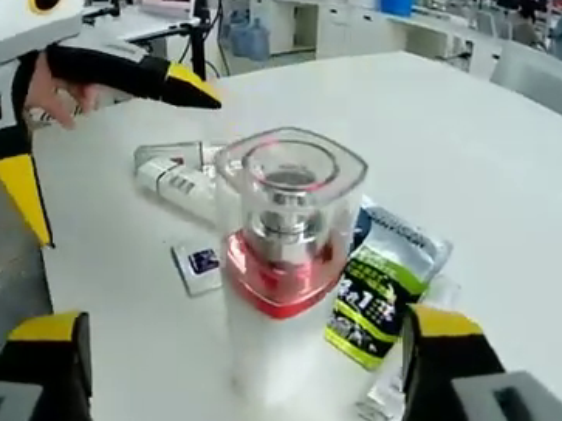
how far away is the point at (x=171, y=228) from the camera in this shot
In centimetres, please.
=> 30.0 centimeters
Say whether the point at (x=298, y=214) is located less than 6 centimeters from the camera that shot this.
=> No
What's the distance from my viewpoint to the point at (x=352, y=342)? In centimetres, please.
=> 21.5 centimeters
